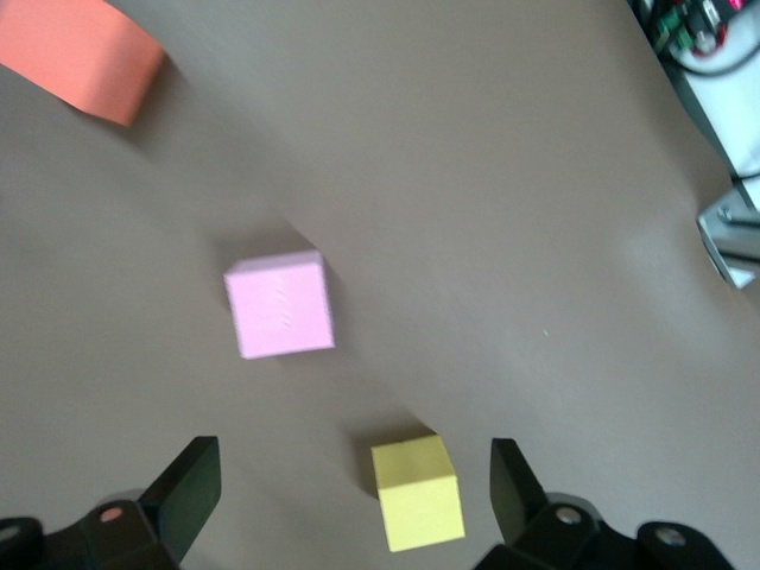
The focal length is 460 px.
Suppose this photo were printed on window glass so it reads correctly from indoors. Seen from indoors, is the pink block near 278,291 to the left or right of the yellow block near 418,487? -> left
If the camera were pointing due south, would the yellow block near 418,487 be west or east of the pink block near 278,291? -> west
